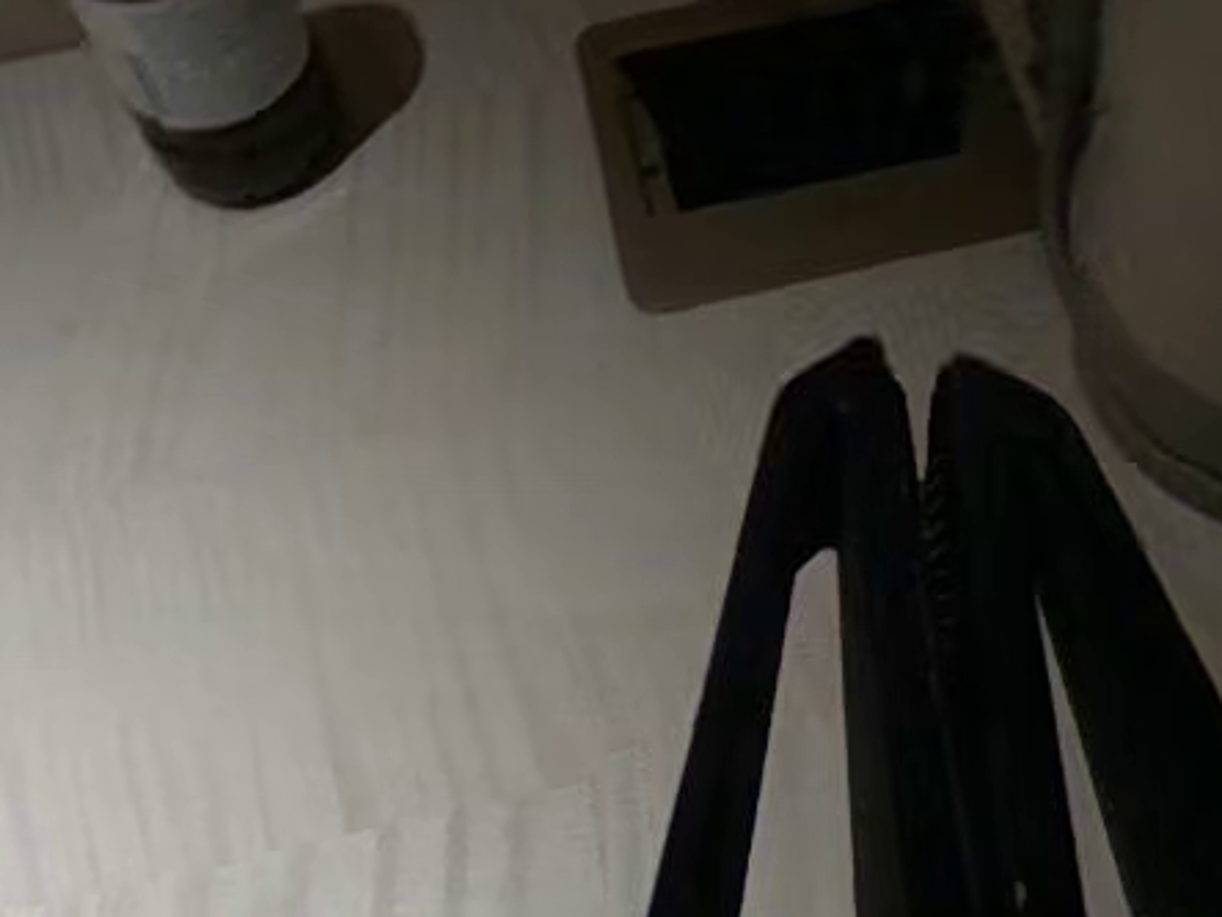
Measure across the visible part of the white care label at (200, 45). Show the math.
Actual size ≈ 6.1 cm
Edges: (106, 75), (301, 14)
Size in the image = sqrt((301 - 106)^2 + (75 - 14)^2) = 204 px
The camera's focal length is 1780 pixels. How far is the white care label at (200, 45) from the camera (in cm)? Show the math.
Depth = focal length * actual size / size in the image = 1780 * 6.1 / 204 = 53.2 cm
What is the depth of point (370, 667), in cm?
49.2
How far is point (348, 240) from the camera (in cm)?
57.7
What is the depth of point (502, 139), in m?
0.59
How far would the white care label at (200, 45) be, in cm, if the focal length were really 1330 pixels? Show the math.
Depth = focal length * actual size / size in the image = 1330 * 6.1 / 204 = 39.8 cm
